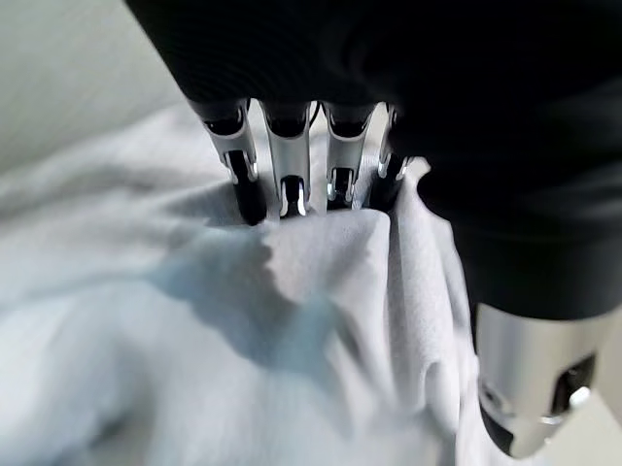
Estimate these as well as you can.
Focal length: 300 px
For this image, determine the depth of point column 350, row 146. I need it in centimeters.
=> Estimated at 12.0 cm.
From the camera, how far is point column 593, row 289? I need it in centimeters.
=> Estimated at 5.8 cm.
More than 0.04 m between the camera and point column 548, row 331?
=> Yes
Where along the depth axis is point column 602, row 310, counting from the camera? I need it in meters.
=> Roughly 0.060 m.
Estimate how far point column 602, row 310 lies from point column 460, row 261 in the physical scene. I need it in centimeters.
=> My estimate is 2.7 cm.
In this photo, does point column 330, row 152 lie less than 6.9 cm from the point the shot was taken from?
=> No
